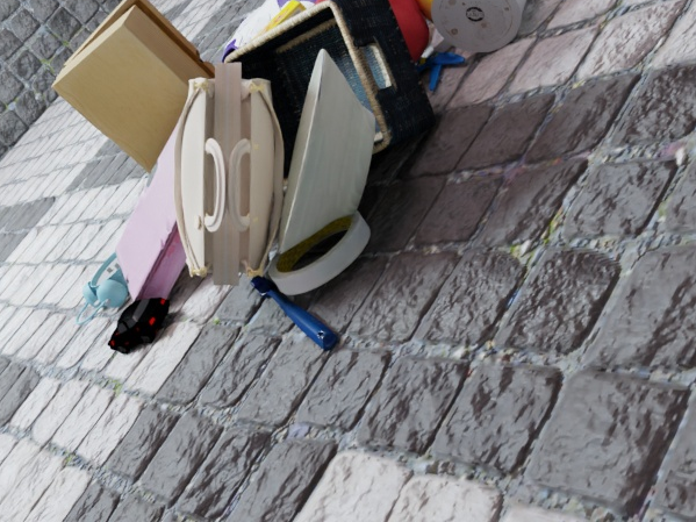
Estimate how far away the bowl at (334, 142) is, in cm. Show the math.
Opposite edges: (326, 51), (279, 259)
Physical size ≈ 18.1 cm
Size in the image = √((326 − 279)² + (259 − 51)²) = 213 px
Focal length ≈ 1070 px
Distance = focal length × physical size ÷ size in the image = 1070 × 18.1 ÷ 213 = 90.9 cm
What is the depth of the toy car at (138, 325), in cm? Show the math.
Opposite edges: (151, 297), (126, 353)
Physical size ≈ 6.4 cm
Size in the image = √((151 − 126)² + (353 − 297)²) = 61 px
Distance = focal length × physical size ÷ size in the image = 1070 × 6.4 ÷ 61 = 112.3 cm
